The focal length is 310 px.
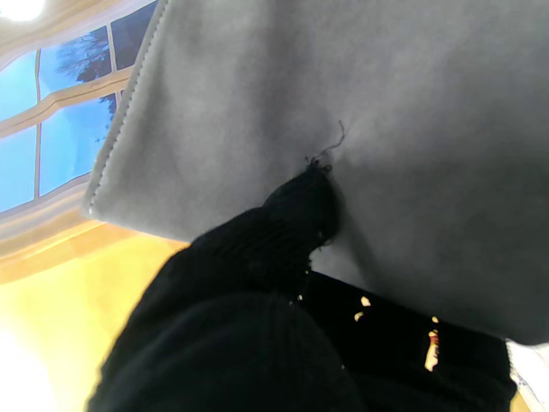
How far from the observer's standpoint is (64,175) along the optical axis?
2.183 ft

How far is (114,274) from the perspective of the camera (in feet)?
1.788

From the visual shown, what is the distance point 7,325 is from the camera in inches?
21.27

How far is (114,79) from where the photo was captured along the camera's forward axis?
0.762m

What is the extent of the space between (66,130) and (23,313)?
398 mm

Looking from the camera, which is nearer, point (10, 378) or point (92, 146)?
point (10, 378)

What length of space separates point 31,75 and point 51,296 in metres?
0.612

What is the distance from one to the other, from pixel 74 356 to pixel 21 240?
10.73 inches

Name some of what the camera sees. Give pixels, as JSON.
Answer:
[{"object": "pouch fabric", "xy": [434, 142]}]

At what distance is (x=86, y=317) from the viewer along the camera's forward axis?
52.1 centimetres

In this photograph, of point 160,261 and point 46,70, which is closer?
point 160,261

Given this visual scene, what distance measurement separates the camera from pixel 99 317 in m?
0.516

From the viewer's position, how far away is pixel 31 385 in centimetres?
48.9

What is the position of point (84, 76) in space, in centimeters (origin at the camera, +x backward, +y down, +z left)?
(-78.5, -31.9, 47.0)

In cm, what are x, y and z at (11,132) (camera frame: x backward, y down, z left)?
(-74.7, -17.3, 62.0)

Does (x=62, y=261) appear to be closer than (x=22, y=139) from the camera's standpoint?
Yes

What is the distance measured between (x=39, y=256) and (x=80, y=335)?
191 mm

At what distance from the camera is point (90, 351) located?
494mm
